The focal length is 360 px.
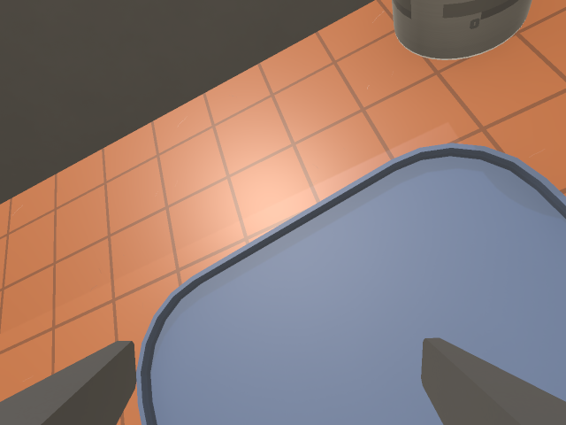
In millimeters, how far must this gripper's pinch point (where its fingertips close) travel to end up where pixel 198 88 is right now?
502

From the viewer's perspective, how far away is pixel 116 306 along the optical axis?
0.728ft

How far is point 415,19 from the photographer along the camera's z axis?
0.197 metres

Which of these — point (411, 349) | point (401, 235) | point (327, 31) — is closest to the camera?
point (411, 349)

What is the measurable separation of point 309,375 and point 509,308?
9.1cm

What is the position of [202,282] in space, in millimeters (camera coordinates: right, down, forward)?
(-45, 39, 204)

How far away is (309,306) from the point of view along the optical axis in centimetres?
17.9

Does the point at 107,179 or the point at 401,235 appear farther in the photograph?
the point at 107,179

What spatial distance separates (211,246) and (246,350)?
0.212ft

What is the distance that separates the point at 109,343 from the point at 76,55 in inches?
15.73

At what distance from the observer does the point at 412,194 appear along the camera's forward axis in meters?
0.184

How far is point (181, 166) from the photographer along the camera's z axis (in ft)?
0.825

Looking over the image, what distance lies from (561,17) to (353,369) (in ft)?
0.719

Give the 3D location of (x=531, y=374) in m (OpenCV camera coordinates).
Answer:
(0.096, 0.062, 0.140)

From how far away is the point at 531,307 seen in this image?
148 millimetres

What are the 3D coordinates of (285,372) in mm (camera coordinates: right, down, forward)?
(1, 75, 170)

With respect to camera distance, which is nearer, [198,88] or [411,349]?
[411,349]

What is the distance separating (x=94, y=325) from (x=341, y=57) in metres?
0.233

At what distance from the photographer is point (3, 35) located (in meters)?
0.414

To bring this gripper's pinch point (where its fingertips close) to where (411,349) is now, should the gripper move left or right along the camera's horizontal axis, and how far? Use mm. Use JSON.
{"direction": "right", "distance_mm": 57}

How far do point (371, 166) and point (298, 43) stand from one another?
0.392ft

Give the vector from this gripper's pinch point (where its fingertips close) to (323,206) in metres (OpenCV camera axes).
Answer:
(0.023, -0.056, 0.062)

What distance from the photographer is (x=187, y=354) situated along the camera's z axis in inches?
7.50

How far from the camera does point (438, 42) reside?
20.0 cm

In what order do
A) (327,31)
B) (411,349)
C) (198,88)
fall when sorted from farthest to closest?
(198,88) → (327,31) → (411,349)
